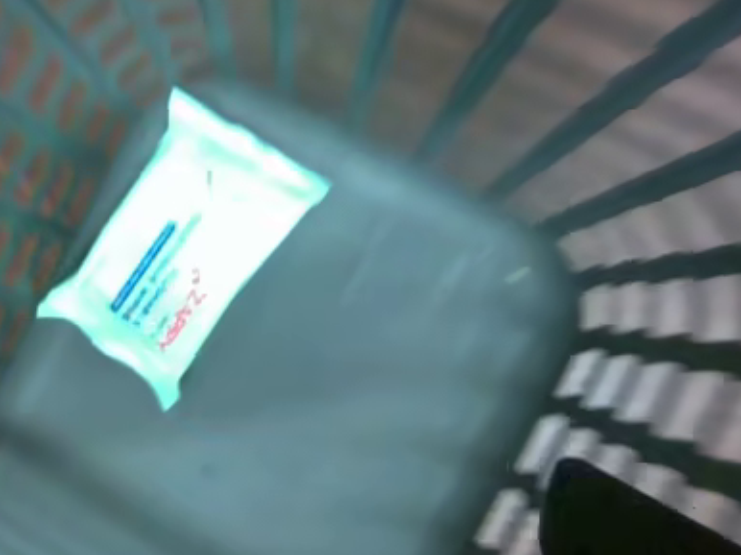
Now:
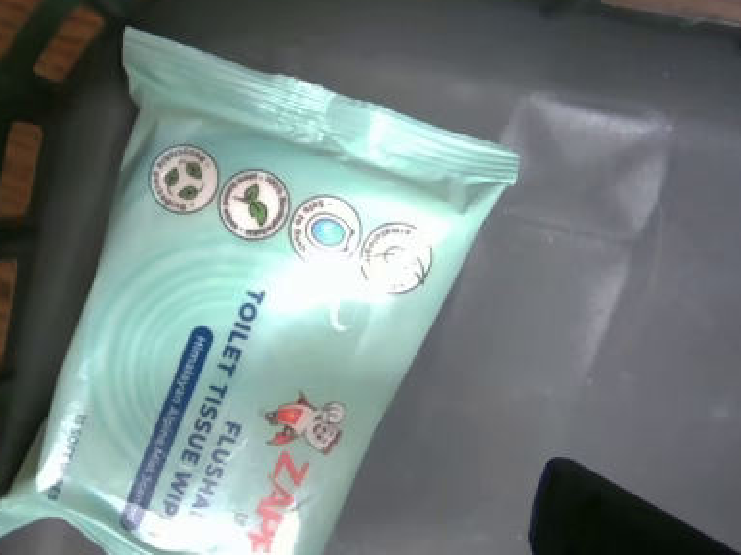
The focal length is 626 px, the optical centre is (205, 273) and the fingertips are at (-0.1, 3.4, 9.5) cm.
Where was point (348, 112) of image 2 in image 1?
[264, 149]
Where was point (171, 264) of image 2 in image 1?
[167, 192]
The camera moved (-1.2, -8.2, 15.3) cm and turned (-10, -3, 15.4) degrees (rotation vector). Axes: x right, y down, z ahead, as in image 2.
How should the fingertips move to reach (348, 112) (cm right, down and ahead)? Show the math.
Match in image 1: (264, 149)
Lens distortion: small
Without the rotation = (264, 149) rotated by (10, 3, -15.4) degrees = (249, 14)
Disparity in x = 249 - 348 = -99 px
Pixels from centre = 249 - 205 = 44 px
Depth = (focal length · move right - pixels from centre · move ahead) / disparity = (626 · (-1.2) - 44 · 15.3) / (-99) = (-751.2 - 673.2) / (-99) = -1424.4 / (-99) = 14.4 cm
Right of the camera = (x - centre x) · depth / focal length = (348 - 205) · 14.4 / 626 = 3.3 cm
Down from the camera = (y - centre y) · depth / focal length = (112 - 273) · 14.4 / 626 = -3.7 cm
From the fingertips = (right, down, depth) - fingertips = (3.3, -3.7, 14.4) - (-0.1, 3.4, 9.5) = (3.4, -7.1, 4.9) cm
Between the fingers? no
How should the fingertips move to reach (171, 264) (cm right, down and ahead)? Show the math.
Match in image 1: (167, 192)
Lens distortion: small
Without the rotation = (167, 192) rotated by (10, 3, -15.4) degrees = (163, 88)
Disparity in y = 88 - 264 = -176 px
Pixels from centre = 88 - 273 = -185 px
Depth = (focal length · move down - pixels from centre · move ahead) / disparity = (626 · (-8.2) - (-185) · 15.3) / (-176) = (-5133.2 - (-2830.5)) / (-176) = -2302.7 / (-176) = 13.1 cm
Right of the camera = (x - centre x) · depth / focal length = (171 - 205) · 13.1 / 626 = -0.7 cm
Down from the camera = (y - centre y) · depth / focal length = (264 - 273) · 13.1 / 626 = -0.2 cm
From the fingertips = (right, down, depth) - fingertips = (-0.7, -0.2, 13.1) - (-0.1, 3.4, 9.5) = (-0.6, -3.6, 3.6) cm
Between the fingers? no
